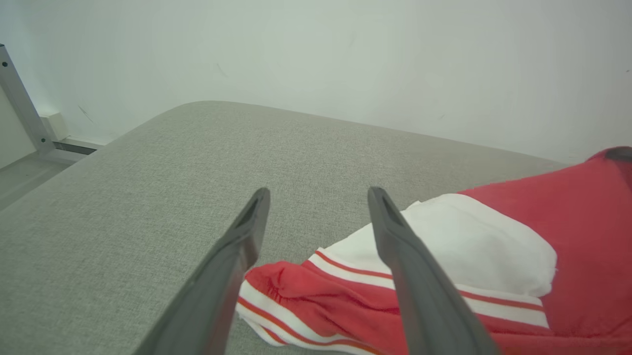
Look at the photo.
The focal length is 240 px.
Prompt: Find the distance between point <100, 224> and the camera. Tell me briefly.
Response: About 20.8 centimetres.

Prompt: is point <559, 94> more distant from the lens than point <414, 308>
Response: Yes

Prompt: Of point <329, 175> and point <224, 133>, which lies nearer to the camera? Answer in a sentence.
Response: Point <329, 175> is nearer the lens.

